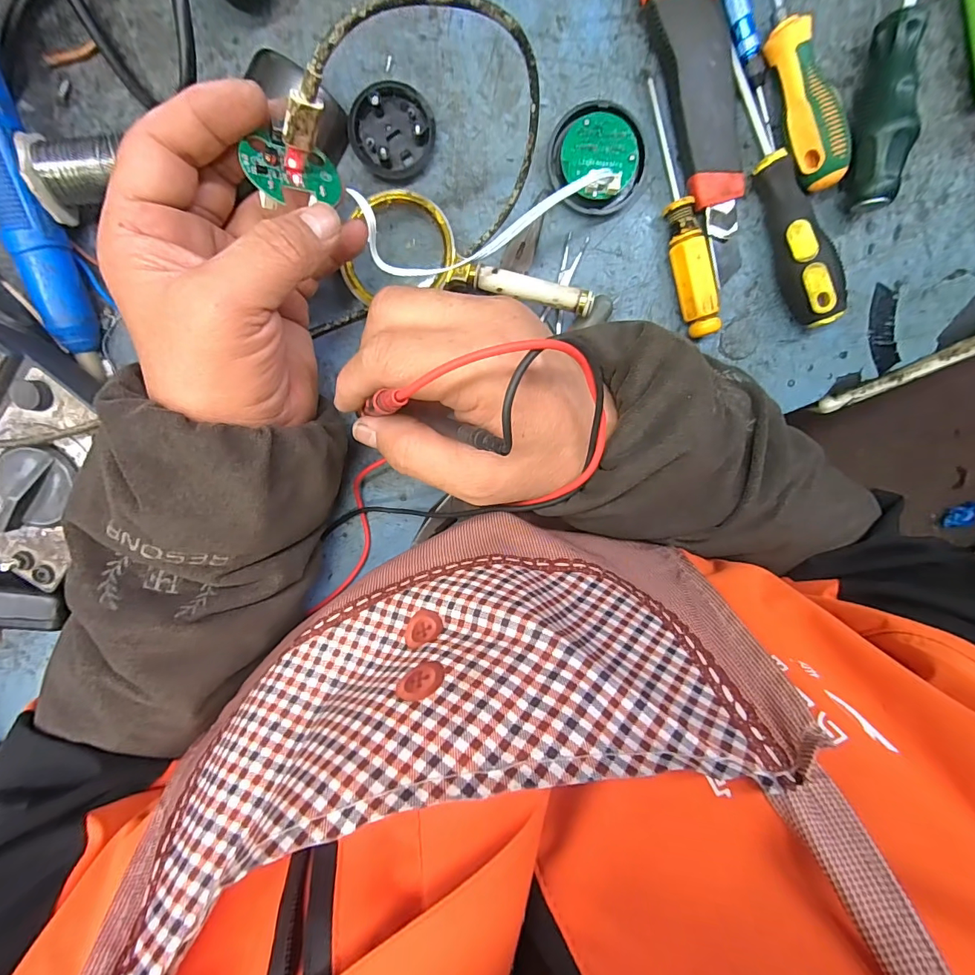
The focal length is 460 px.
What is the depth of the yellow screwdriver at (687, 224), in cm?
27.3
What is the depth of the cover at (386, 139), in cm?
26.4
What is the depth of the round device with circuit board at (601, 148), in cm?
26.8
